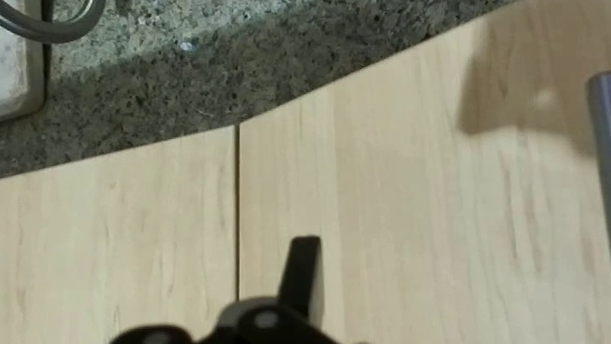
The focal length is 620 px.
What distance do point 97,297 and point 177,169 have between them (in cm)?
8.6

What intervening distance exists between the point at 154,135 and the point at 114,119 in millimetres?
75

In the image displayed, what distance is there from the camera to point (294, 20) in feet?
2.370

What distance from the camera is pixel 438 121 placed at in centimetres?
28.2

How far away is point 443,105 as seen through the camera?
28.3 centimetres

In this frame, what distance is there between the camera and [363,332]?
275 millimetres

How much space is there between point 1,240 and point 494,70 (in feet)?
1.059

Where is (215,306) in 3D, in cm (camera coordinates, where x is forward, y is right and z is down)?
(32.0, -4.5, 6.9)

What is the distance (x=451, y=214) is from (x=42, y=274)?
10.05 inches

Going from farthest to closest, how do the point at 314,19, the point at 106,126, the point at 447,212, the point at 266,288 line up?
1. the point at 106,126
2. the point at 314,19
3. the point at 266,288
4. the point at 447,212

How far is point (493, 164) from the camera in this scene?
26.3 centimetres

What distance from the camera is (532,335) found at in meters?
0.237

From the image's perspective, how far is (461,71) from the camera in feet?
0.926

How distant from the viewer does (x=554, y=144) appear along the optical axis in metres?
0.252

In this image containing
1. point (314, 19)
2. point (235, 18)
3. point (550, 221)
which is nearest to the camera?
point (550, 221)

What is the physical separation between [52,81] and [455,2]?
57.6 cm

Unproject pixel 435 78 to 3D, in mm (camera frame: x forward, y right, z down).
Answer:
(288, 62, -44)

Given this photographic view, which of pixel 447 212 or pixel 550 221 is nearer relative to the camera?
pixel 550 221

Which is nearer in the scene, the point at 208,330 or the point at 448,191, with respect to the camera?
the point at 448,191

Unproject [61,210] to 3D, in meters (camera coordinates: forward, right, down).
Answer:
(0.394, -0.147, 0.024)

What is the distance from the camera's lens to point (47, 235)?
1.294ft

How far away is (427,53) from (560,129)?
7.5 centimetres

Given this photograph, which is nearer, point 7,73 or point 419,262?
point 419,262
